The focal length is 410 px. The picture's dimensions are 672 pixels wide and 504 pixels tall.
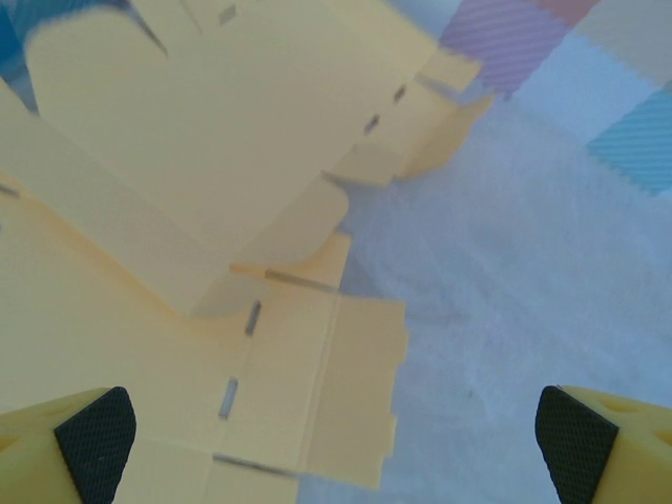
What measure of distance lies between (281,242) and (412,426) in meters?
0.14

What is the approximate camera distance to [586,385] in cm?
29.1

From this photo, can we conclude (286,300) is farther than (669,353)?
No

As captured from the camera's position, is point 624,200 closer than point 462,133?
No

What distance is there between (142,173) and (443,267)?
209 millimetres

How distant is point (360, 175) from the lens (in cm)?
30.0

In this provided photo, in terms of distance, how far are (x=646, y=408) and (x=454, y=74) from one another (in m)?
0.33

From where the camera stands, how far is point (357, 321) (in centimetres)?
25.9

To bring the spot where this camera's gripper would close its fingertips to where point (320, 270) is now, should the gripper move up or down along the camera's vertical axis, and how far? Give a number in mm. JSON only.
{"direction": "up", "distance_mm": 24}

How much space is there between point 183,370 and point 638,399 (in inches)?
12.56

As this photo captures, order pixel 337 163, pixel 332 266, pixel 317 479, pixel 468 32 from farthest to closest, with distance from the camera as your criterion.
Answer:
pixel 468 32, pixel 337 163, pixel 332 266, pixel 317 479

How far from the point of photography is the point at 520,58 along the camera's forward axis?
0.36 meters

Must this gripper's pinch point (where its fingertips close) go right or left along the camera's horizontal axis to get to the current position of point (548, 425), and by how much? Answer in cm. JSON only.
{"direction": "right", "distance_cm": 4.7}

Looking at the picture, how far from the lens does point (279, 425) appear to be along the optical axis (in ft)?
0.73

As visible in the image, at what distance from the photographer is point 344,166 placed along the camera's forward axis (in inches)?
11.82

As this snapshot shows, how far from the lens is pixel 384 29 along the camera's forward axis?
0.35 meters

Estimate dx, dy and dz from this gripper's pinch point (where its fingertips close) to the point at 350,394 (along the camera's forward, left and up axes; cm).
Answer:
(14.7, -1.1, -4.7)

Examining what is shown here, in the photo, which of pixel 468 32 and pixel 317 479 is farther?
pixel 468 32

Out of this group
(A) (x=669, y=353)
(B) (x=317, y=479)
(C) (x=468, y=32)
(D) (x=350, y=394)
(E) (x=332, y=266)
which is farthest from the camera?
(C) (x=468, y=32)

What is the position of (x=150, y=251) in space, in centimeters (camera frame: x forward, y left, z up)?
(22.4, 9.8, 0.1)

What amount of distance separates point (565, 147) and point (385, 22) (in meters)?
0.21

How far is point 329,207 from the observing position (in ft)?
0.89

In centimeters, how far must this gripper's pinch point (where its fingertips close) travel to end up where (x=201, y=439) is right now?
14.6

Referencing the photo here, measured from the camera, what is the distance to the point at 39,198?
222 millimetres

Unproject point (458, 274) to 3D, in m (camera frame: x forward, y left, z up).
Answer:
(0.296, -0.092, -0.015)

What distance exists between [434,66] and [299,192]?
174mm

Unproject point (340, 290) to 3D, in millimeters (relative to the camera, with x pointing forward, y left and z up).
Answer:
(264, -7, -24)
